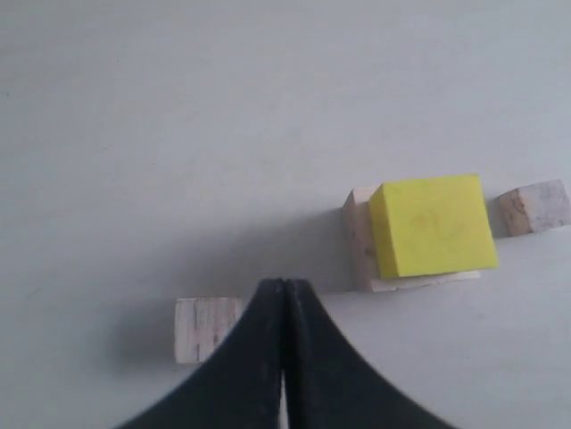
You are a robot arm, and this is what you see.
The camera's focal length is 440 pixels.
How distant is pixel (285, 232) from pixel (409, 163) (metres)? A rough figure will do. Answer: 0.14 metres
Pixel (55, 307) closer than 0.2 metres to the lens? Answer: No
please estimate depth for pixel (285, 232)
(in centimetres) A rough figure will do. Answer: 41 centimetres
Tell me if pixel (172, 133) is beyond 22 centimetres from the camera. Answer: Yes
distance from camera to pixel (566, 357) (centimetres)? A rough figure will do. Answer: 38 centimetres
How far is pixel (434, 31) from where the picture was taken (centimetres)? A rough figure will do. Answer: 45 centimetres
